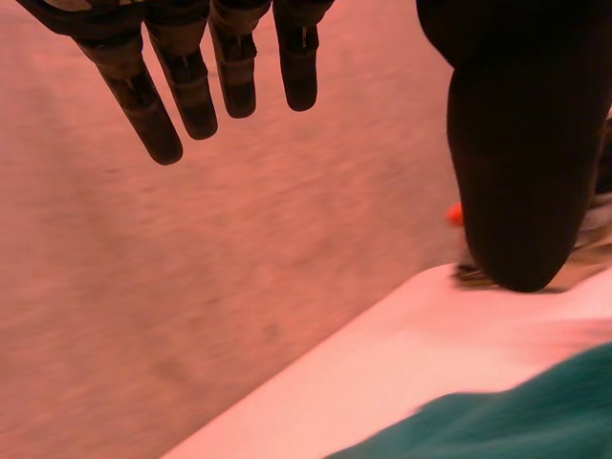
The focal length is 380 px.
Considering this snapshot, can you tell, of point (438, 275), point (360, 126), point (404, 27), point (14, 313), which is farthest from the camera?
point (404, 27)

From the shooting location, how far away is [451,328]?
20.20 inches

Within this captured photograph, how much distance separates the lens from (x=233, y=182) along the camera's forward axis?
0.70 meters

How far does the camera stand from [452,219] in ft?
2.10

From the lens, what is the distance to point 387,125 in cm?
97.9

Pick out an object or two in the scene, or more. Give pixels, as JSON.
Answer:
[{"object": "green cloth", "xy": [516, 421]}]

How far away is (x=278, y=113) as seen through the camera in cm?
79.6

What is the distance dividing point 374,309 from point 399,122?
0.52m

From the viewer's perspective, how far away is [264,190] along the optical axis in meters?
0.73

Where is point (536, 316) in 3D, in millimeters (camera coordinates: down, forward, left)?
(99, 442, -273)

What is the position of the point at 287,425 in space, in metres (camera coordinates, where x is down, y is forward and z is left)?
(0.235, 0.456, 0.024)

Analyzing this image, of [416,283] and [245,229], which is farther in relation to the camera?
[416,283]

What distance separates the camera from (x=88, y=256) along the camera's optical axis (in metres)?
0.55

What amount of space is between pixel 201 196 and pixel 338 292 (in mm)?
332

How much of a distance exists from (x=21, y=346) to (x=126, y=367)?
13.3 cm

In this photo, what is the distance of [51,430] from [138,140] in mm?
438

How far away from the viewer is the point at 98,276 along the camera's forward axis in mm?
548

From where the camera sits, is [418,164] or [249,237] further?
[418,164]
